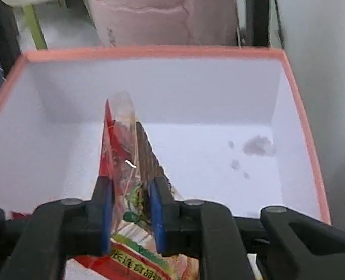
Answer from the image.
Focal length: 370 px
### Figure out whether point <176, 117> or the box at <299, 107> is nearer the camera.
box at <299, 107>

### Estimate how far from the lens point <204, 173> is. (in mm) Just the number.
418

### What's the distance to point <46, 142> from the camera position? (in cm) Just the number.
44.5

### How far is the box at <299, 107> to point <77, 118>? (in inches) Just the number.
10.6

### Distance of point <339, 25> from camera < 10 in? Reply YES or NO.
NO.

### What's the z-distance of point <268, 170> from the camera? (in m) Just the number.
0.412

